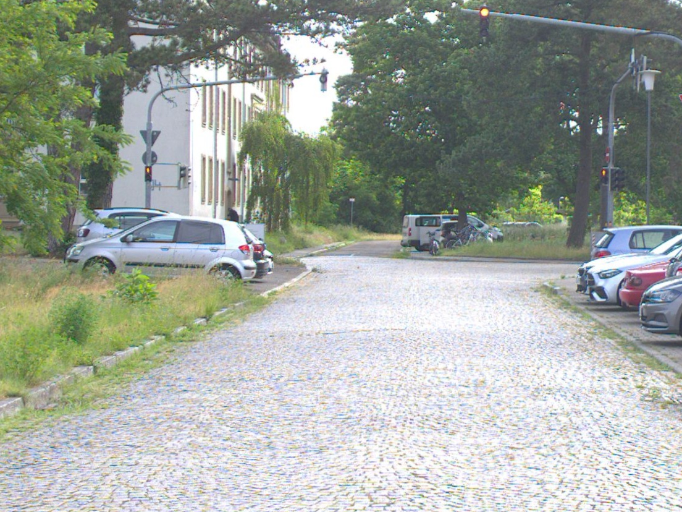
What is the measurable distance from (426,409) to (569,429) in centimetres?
170

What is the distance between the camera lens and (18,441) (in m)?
15.7

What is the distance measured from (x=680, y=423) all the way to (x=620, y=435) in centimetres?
178

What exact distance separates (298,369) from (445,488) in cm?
975

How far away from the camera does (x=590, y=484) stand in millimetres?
12776

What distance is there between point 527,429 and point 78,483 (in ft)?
14.8

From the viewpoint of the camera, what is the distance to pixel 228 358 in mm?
24299

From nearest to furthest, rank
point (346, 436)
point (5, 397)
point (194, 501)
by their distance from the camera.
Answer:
1. point (194, 501)
2. point (346, 436)
3. point (5, 397)

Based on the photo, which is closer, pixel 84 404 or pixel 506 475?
pixel 506 475

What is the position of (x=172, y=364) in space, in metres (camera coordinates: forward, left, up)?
(23.58, 1.87, -1.19)

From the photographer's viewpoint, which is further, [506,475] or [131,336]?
[131,336]

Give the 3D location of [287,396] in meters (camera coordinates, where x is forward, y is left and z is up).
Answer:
(18.97, 0.47, -1.25)

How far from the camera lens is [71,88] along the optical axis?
40.3m

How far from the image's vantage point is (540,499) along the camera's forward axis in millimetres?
11818

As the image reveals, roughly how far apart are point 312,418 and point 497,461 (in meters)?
3.04

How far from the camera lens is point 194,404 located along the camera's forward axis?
18415mm

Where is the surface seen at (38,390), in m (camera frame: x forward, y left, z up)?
(18.45, 2.61, -1.15)

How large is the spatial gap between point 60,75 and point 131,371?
1795 centimetres

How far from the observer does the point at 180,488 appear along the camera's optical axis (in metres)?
12.3

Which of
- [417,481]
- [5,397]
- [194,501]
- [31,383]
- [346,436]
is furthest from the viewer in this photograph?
[31,383]

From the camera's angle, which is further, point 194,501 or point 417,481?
point 417,481

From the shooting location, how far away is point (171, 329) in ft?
87.6

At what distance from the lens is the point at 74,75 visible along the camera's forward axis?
39813mm
